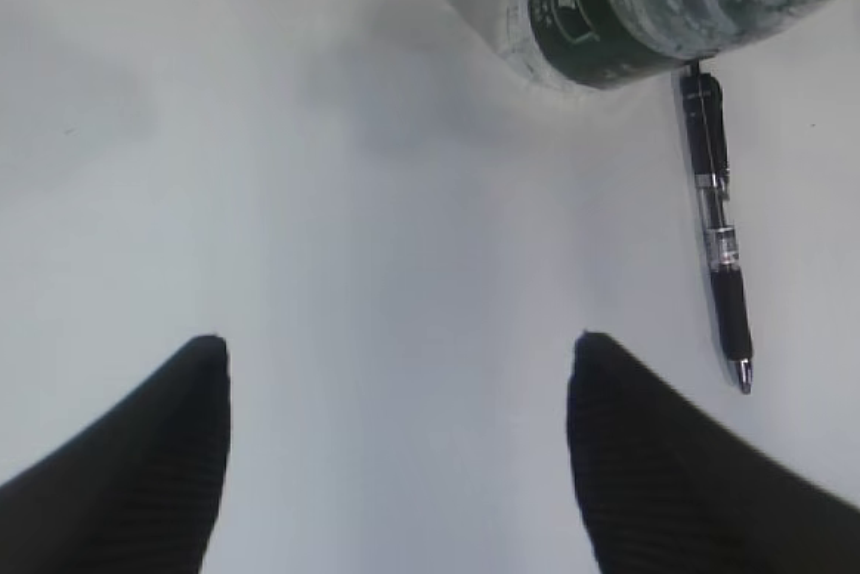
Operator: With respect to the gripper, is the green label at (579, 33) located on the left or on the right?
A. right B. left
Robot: A
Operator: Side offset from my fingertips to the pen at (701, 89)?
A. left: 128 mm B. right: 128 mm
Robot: B
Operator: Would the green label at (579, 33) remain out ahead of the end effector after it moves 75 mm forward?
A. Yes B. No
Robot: A
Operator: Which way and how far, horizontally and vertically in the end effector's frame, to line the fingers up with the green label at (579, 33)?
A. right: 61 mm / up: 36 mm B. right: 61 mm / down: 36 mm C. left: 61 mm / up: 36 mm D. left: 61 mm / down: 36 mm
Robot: A
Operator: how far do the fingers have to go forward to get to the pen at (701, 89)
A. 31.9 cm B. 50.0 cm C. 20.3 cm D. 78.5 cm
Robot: C
